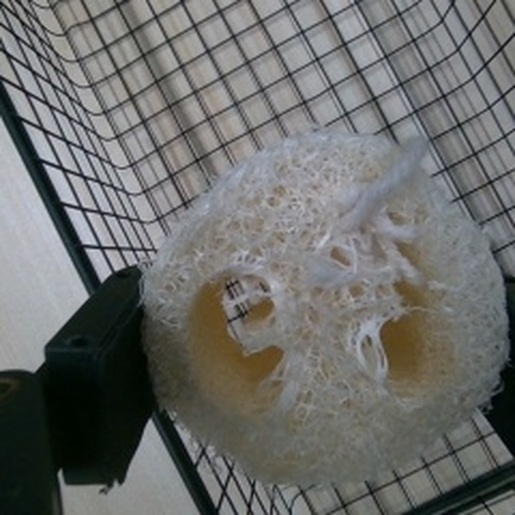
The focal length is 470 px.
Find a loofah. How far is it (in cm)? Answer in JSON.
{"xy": [325, 327], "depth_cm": 6.7}
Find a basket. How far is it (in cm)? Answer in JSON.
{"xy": [149, 91], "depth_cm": 20.2}
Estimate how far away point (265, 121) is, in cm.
19.8
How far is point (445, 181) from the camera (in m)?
0.192
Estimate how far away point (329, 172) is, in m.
0.065
